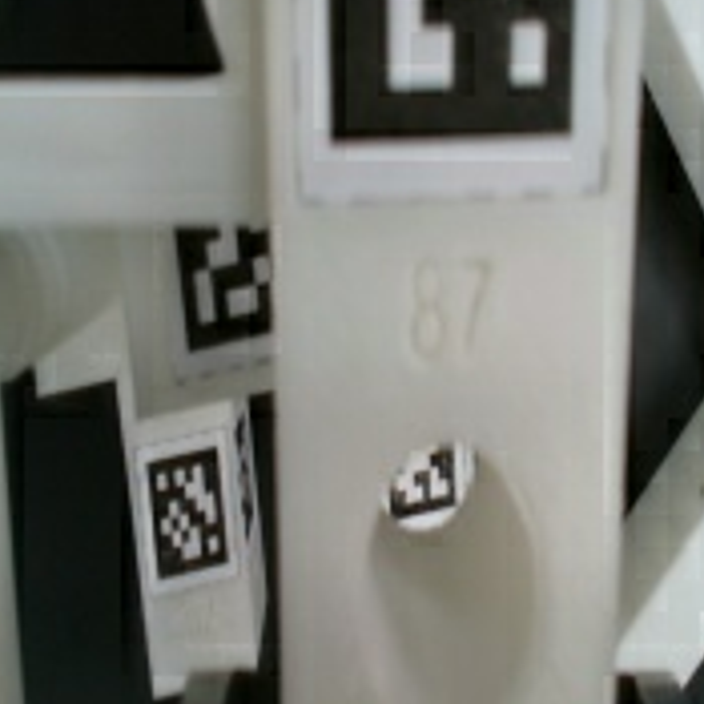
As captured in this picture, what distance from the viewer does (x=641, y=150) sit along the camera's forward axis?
0.676ft

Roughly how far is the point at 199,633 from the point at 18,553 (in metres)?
0.07

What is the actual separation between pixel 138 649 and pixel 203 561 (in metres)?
0.05

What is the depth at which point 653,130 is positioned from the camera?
0.674ft

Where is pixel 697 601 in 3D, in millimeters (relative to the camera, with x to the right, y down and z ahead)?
(104, 42, 187)

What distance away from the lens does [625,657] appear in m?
0.19

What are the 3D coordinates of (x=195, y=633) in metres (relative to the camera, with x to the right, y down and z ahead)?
(-0.046, 0.047, 0.191)

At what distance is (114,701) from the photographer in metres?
0.22

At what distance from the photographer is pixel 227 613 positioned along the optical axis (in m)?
0.19

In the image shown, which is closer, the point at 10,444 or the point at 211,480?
the point at 211,480

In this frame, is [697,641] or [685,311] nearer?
[697,641]

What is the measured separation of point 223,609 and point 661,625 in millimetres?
132

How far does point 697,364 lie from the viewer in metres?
0.21

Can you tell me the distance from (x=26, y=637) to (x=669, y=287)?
8.97 inches

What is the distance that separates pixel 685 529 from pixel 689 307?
4.6 centimetres

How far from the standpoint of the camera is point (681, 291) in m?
0.21

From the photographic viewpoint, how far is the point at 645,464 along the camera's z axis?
0.702 feet

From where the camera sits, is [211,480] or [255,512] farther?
[255,512]

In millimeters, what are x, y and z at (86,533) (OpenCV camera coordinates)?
(-89, 34, 218)

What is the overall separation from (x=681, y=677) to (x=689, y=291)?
72 millimetres

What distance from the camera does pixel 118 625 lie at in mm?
221
